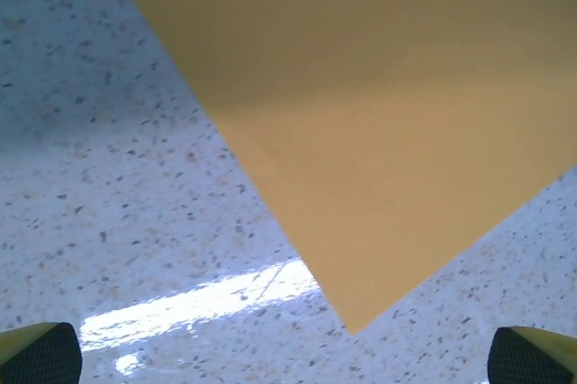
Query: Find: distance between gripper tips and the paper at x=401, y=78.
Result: 14.2 centimeters
